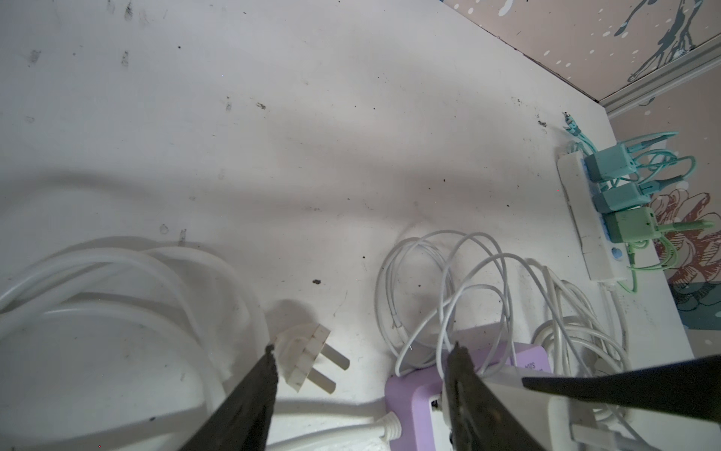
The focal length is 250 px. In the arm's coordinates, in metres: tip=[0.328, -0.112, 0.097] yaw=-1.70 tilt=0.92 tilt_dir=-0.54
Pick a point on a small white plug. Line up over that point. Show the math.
Small white plug: pixel (299, 342)
Where the gripper would land: (296, 347)
Offset right in the picture ~ 0.002 m
Offset up in the picture ~ 0.003 m
Picture right, in the arm's axes = (cos(yaw), sin(yaw)) = (cos(-1.70), sin(-1.70)) = (-0.129, -0.992)
Picture up, in the arm's axes = (-sin(yaw), cos(yaw)) = (0.992, -0.129)
Move = offset right * picture right + offset up * picture up = 0.002 * (-0.129, -0.992) + 0.003 * (0.992, -0.129) = (0.003, -0.002) m
New position = tip + move = (0.328, -0.112) + (0.003, -0.002) = (0.331, -0.114) m
Length of the move = sqrt(0.003**2 + (-0.002)**2) = 0.004 m
Already lined up (within 0.02 m)? 0.004 < 0.02, so yes
